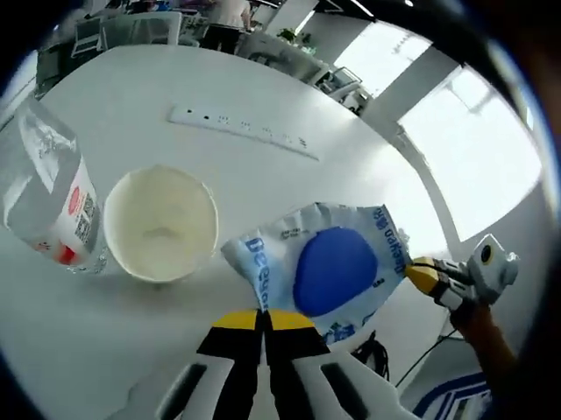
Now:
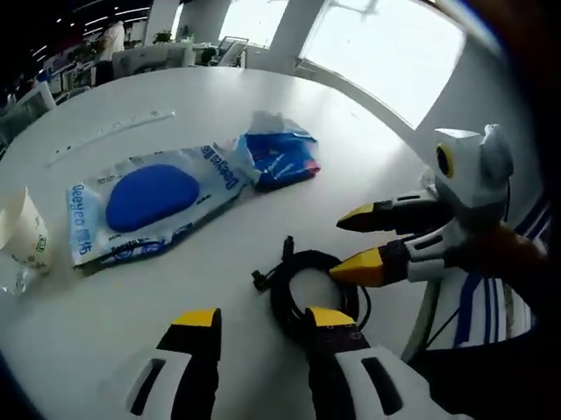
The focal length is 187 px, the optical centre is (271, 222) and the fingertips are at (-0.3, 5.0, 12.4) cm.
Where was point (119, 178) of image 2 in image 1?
[306, 234]
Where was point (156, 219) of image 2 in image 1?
[344, 301]
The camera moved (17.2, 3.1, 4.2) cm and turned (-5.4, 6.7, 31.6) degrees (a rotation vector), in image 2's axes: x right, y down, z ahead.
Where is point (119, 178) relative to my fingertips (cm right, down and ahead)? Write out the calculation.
Match in image 1: (306, 234)
Lens distortion: too large to triangulate
Estimated depth ≈ 17.2 cm
Right of the camera ≈ -19.2 cm
Down from the camera ≈ -5.6 cm
From the fingertips = (right, down, depth) - fingertips = (-19.2, -5.6, 17.2) - (-0.3, 5.0, 12.4) = (-18.9, -10.6, 4.8) cm
If I closed now, would that point be between the fingertips? no
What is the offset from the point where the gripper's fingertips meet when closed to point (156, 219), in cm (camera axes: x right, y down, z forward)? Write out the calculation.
Match in image 1: (344, 301)
Lens distortion: too large to triangulate
Estimated depth ≈ 16.9 cm
Right of the camera ≈ -12.1 cm
Down from the camera ≈ -0.3 cm
From the fingertips = (right, down, depth) - fingertips = (-12.1, -0.3, 16.9) - (-0.3, 5.0, 12.4) = (-11.8, -5.3, 4.5) cm
If I closed now, would that point be between the fingertips? no
